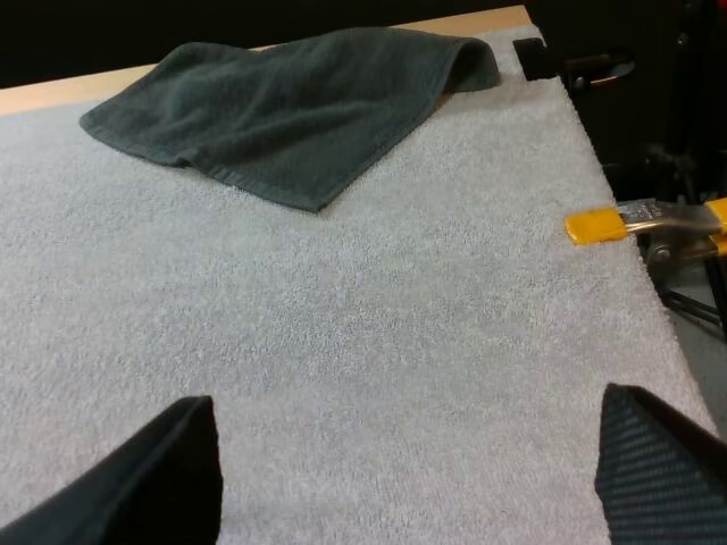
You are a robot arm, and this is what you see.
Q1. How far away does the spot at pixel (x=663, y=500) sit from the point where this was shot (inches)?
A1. 3.7 in

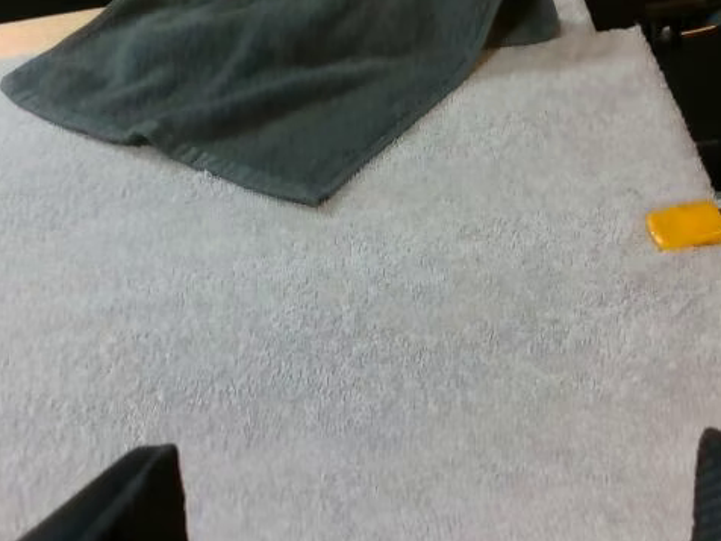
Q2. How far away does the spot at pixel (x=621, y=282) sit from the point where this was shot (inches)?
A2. 17.5 in

